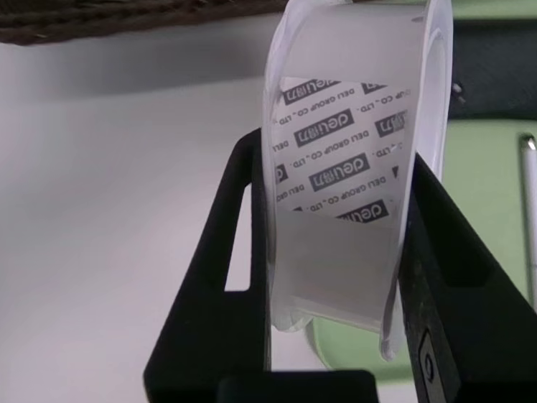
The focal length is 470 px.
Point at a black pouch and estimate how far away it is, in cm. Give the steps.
Position in the image: (509, 67)
Opposite edges: (516, 120), (518, 18)
Apparent span = √((518 − 516)² + (120 − 18)²) = 102 px
Real span ≈ 6.7 cm
Distance = focal length × real span ÷ apparent span = 470 × 6.7 ÷ 102 = 30.9 cm
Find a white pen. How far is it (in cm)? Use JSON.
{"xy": [535, 225], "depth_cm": 32.2}
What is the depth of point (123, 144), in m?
0.352
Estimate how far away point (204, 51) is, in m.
0.355
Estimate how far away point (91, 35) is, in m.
0.268
